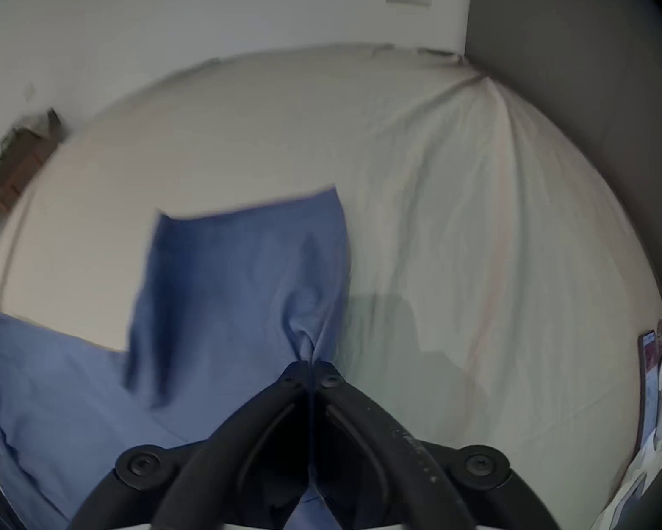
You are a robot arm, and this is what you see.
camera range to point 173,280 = 16.4 cm
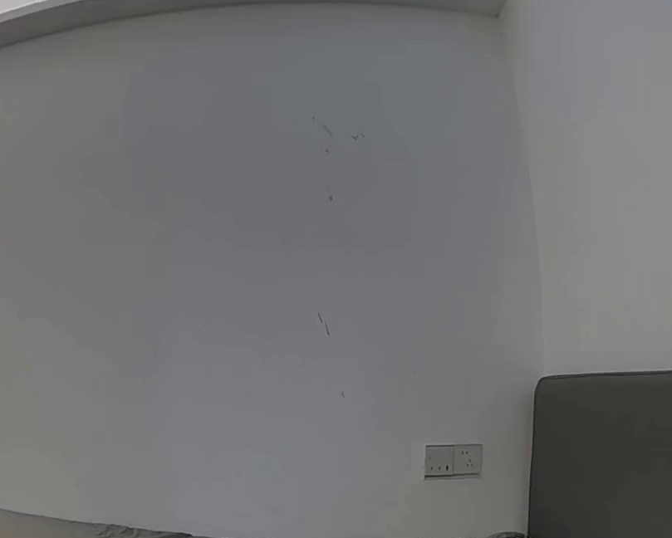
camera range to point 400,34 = 164.9 cm
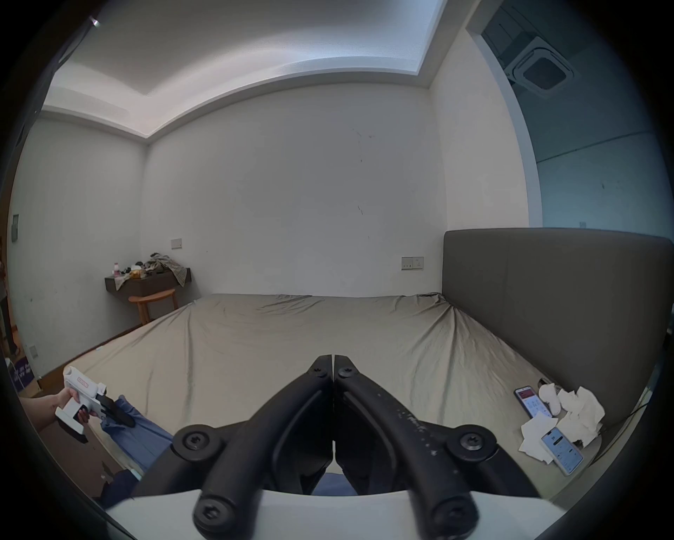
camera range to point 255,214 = 148.7 cm
